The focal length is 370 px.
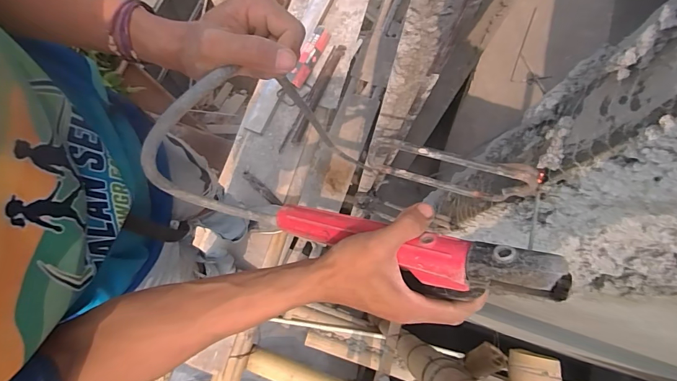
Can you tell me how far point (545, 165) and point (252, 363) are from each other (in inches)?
51.95

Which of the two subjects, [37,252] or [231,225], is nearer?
[37,252]

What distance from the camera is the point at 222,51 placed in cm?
26.2

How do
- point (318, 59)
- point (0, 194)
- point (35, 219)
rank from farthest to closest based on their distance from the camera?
point (318, 59) → point (35, 219) → point (0, 194)

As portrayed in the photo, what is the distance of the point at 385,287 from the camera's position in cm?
30.3

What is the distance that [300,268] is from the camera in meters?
0.33

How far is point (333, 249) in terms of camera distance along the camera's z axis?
0.32m

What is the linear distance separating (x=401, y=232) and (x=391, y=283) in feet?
0.15

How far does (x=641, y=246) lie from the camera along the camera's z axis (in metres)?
0.33

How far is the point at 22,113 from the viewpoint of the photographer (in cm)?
24.5

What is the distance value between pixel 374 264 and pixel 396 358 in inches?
88.80

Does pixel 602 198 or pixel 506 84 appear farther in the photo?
pixel 506 84

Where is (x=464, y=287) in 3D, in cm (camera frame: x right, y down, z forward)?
(9.7, 7.5, 28.6)

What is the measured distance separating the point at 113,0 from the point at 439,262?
0.33 m

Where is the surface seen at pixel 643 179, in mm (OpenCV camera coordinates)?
(206, -7, 251)

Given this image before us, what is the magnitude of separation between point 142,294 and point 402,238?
24.4 cm

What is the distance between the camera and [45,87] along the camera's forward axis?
302mm

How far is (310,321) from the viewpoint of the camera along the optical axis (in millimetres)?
2367

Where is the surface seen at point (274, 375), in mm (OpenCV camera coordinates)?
(-231, 664, 1336)

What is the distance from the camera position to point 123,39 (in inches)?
12.03

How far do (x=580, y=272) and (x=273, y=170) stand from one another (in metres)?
1.14

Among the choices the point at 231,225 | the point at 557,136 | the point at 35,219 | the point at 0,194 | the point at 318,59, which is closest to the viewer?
the point at 0,194

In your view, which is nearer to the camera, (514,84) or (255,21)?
(255,21)
